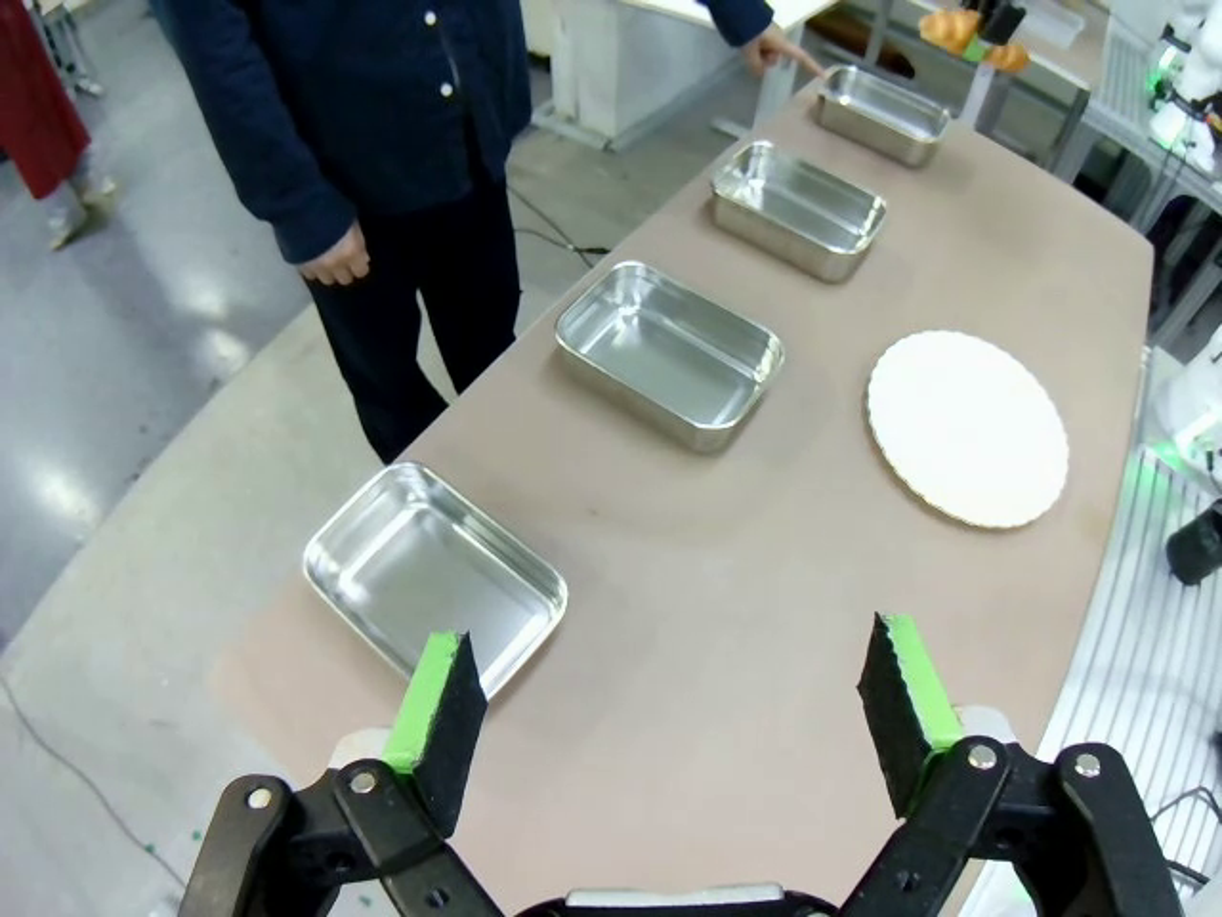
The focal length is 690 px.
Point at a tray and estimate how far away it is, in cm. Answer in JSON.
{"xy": [409, 562], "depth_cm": 53.0}
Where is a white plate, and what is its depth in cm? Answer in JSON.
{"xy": [969, 430], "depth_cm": 61.2}
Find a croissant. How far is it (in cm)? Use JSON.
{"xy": [948, 29], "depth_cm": 58.3}
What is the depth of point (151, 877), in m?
1.11
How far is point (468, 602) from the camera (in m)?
0.52
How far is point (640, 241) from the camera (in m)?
0.73
